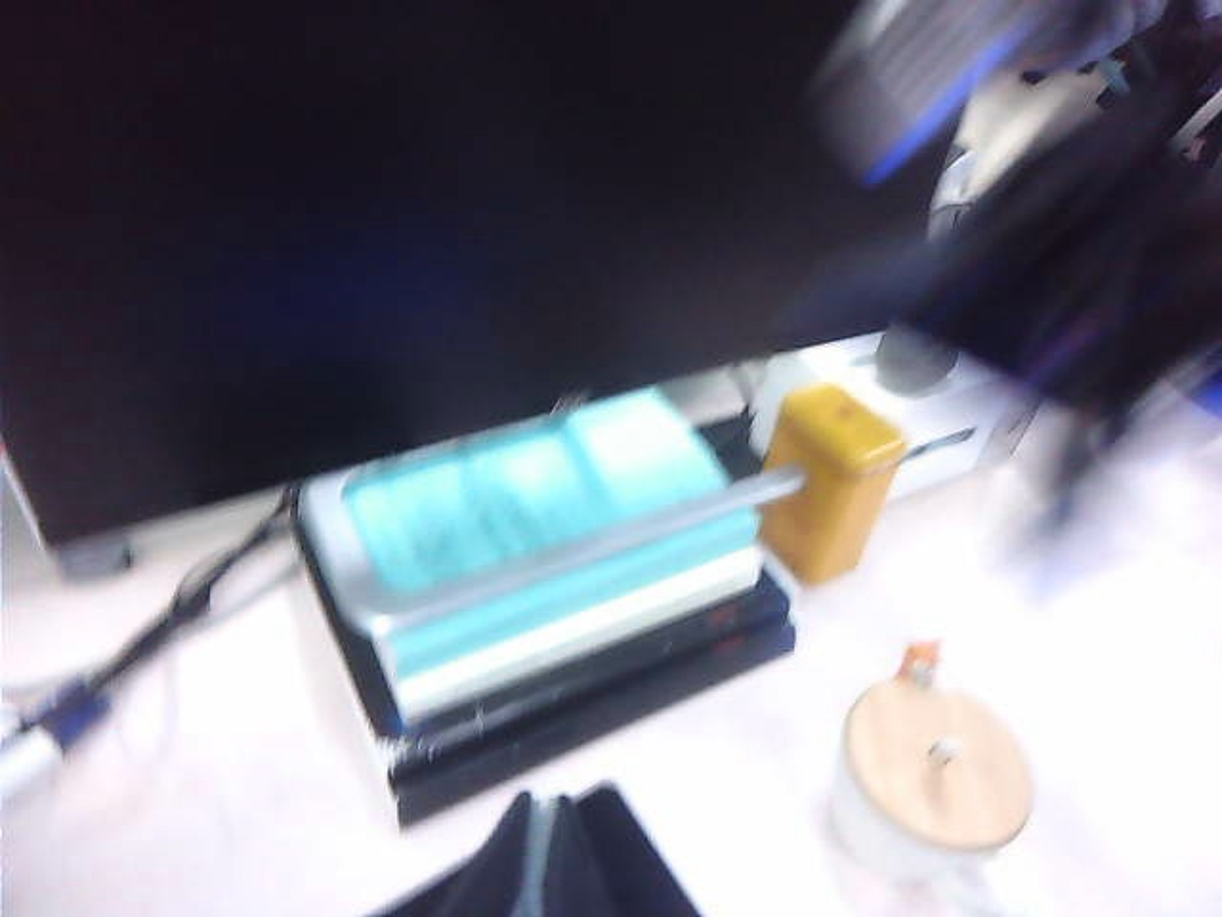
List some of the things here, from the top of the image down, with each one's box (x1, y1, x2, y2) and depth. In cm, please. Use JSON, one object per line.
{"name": "black monitor", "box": [0, 0, 938, 544], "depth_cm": 35.1}
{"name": "yellow box", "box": [762, 384, 907, 585], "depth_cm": 59.4}
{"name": "teal box", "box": [344, 390, 758, 676], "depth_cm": 55.5}
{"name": "black book", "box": [390, 619, 794, 825], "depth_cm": 49.6}

